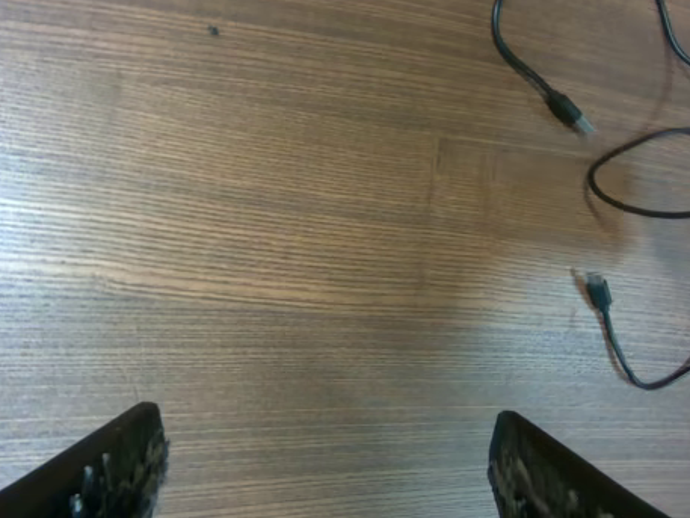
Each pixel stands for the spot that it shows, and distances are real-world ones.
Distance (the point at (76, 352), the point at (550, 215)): 26.5 centimetres
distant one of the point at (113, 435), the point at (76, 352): the point at (76, 352)
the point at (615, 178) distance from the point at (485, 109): 10.0 centimetres
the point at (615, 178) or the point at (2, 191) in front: the point at (2, 191)
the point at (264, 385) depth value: 24.3 centimetres
